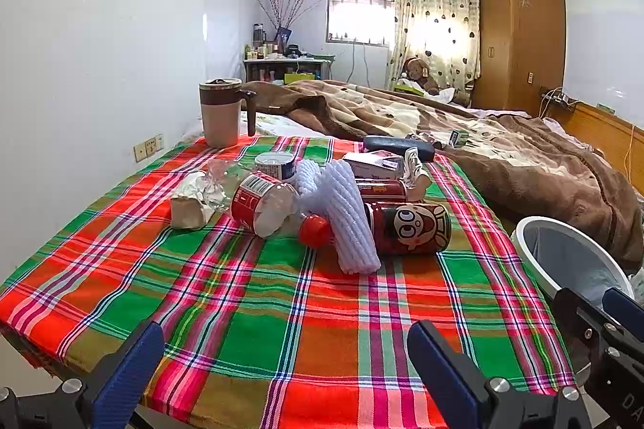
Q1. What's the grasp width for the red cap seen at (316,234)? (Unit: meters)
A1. Approximately 0.030 meters.

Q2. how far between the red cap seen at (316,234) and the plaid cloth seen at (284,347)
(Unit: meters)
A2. Approximately 0.110 meters.

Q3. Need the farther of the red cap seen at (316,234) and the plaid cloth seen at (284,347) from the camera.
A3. It's the red cap.

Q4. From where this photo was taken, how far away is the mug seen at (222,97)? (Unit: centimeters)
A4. I'd say 51.2 centimeters.

